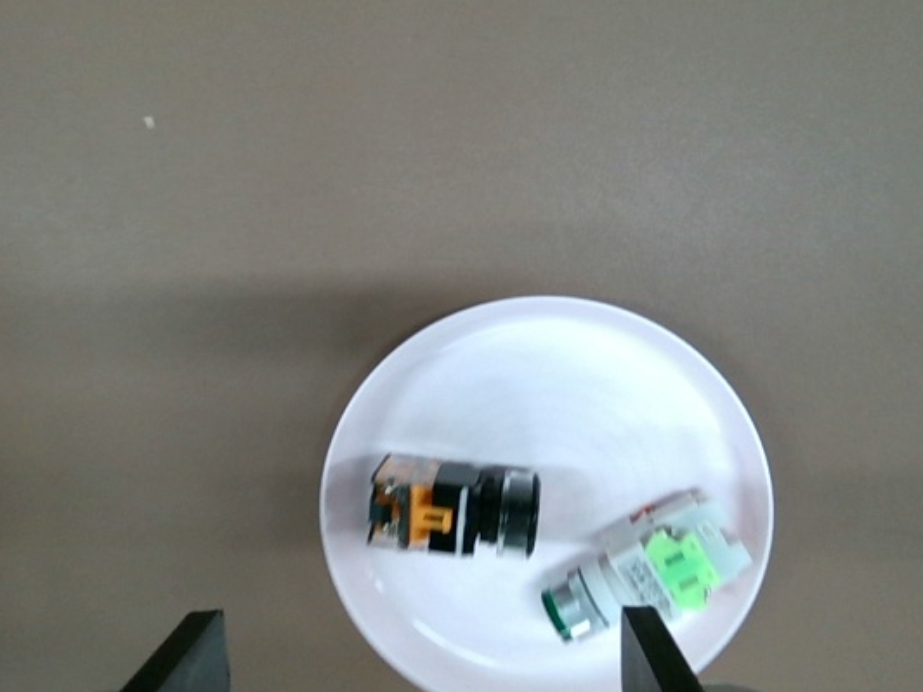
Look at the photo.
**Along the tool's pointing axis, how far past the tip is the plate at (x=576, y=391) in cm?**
11.9

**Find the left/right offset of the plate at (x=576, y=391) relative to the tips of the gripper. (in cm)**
5.7 right

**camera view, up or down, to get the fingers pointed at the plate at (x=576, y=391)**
up

